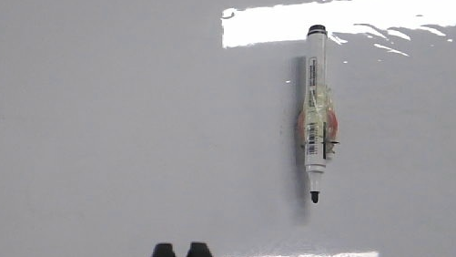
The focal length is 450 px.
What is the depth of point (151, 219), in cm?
32.9
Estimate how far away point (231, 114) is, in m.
0.354
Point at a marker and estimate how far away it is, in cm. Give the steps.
Position in the image: (319, 125)
Edge pixels: (299, 115), (333, 111)
Apparent span = sqrt((333 - 299)**2 + (115 - 111)**2) = 34 px
Actual span ~ 2.5 cm
Distance from the camera = focal length * actual span / apparent span = 450 * 2.5 / 34 = 33.1 cm
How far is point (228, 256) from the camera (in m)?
0.321
